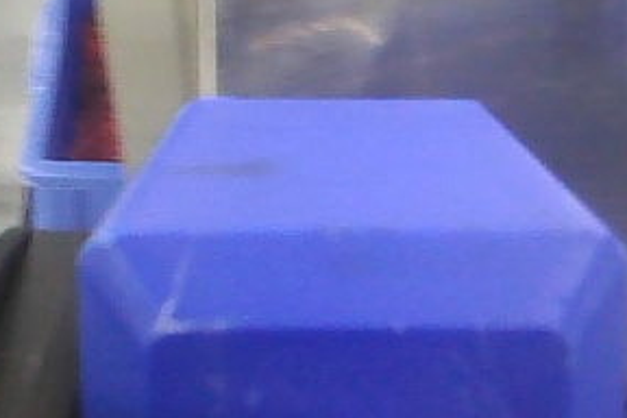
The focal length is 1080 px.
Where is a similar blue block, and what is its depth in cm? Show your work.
Position in the image: (355, 314)
Endpoints: (83, 380), (625, 380)
Size in pixels = 625 − 83 = 542 px
Real size ≈ 4.2 cm
Distance from the camera = focal length × real size ÷ size in pixels = 1080 × 4.2 ÷ 542 = 8.4 cm
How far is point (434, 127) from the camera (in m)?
0.131
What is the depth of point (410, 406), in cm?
7.7
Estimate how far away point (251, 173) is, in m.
0.106
